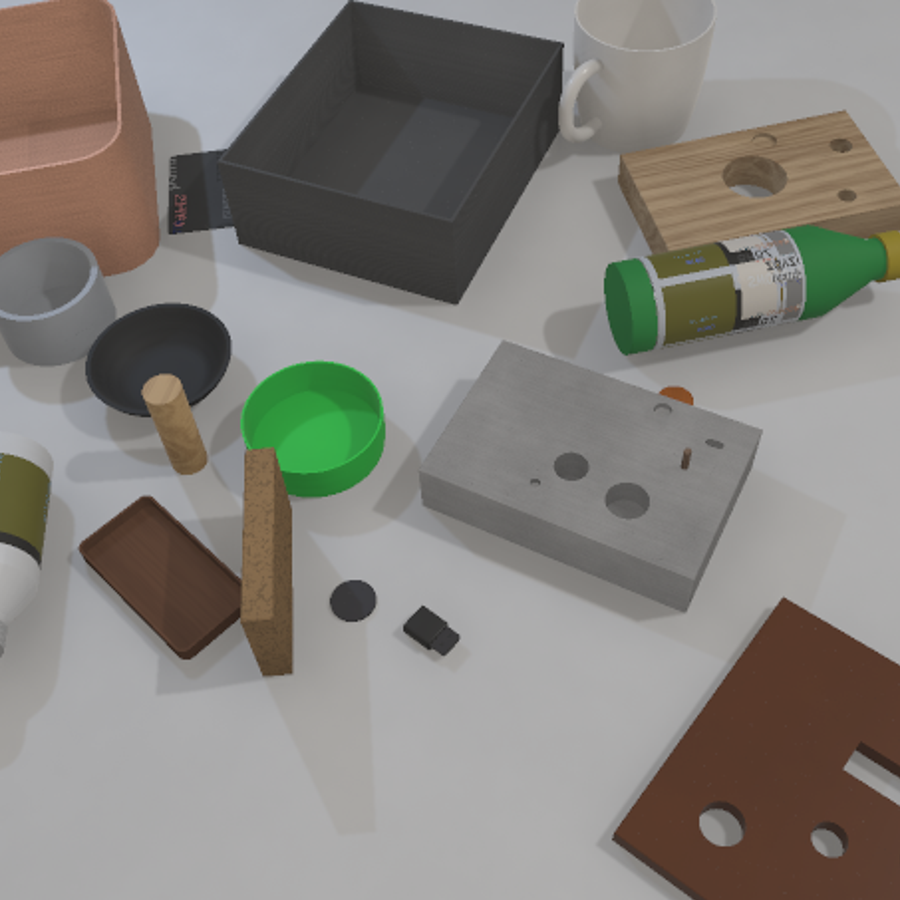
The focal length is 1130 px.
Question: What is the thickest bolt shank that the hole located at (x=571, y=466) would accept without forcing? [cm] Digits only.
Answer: 1.9

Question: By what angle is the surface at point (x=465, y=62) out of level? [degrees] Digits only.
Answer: 90

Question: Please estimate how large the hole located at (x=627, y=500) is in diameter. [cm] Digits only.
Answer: 2.4

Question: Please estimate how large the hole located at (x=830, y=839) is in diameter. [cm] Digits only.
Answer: 1.6

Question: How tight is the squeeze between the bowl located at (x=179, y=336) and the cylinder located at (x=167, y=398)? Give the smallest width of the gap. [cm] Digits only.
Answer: 1.0

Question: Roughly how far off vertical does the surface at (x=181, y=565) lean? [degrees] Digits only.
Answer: 90

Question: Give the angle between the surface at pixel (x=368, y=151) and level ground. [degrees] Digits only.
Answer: 0

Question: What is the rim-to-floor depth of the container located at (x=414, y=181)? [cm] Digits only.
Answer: 6.9

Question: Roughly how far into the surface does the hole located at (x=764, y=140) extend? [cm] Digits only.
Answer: 0.3

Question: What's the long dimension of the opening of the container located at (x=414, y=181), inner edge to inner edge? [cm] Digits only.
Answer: 18.8

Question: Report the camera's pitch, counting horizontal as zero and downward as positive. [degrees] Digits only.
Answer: 53

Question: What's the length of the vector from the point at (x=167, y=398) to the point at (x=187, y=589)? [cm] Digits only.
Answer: 10.6

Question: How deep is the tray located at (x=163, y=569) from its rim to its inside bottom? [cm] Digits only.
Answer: 0.8

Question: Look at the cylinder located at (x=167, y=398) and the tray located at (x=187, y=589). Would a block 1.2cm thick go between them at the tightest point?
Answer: yes

